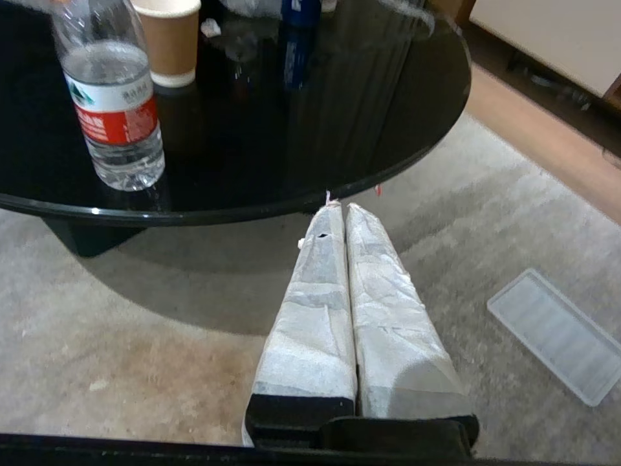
Q1. What's the camera's distance to the point at x=424, y=56 (cm)? A rough figure will do.
A1. 68 centimeters

Q2. What's the distance between the point at x=424, y=56 and the point at x=32, y=398 (cm)? A rough figure will do.
A2. 85 centimeters

Q3. Identify whichever of the point at x=32, y=398 and the point at x=530, y=331 lies farther from the camera.
A3. the point at x=530, y=331

Q4. Give me the range from the camera to the point at x=96, y=251. [cm] A rough figure will do.
A4. 83 centimeters

Q5. Depth to the point at x=246, y=331, please. [cm] A rough figure will do.
A5. 80 centimeters

Q6. Please estimate how far the point at x=246, y=331 lies from the point at x=96, y=251. [cm] A rough figure will do.
A6. 35 centimeters

Q7. Is the point at x=560, y=156 or the point at x=209, y=349 the nearer one?
A7. the point at x=209, y=349

Q8. distance from the point at x=560, y=156 to the point at x=530, y=331 (cm)? A rough figure will do.
A8. 72 centimeters

